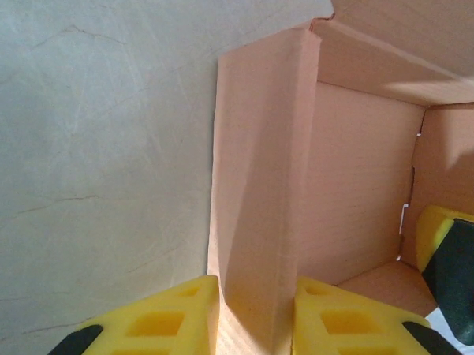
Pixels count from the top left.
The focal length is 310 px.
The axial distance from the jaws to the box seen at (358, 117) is 7 cm.
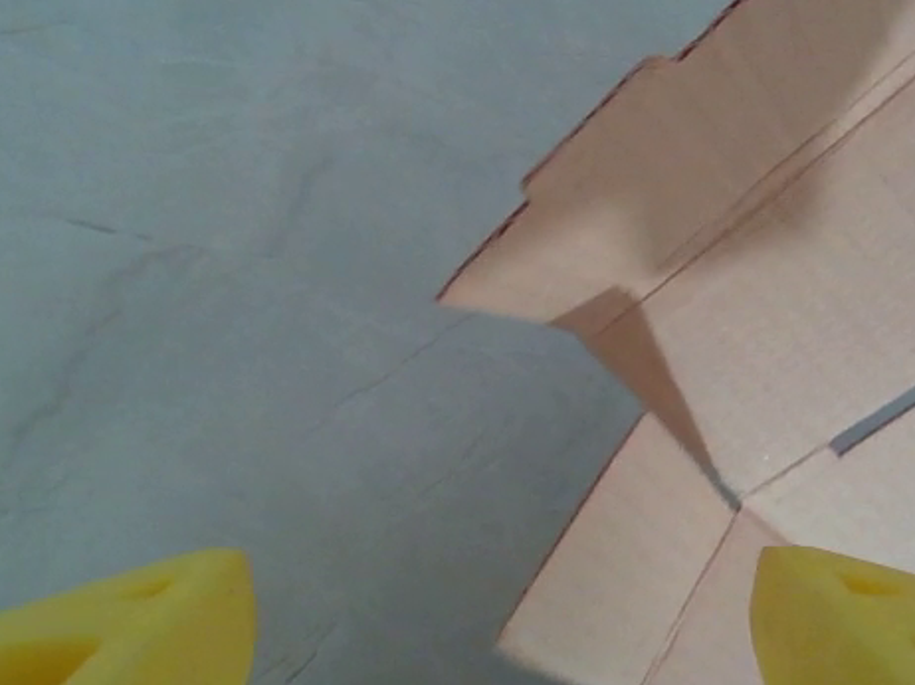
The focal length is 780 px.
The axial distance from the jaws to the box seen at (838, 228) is 3 cm.
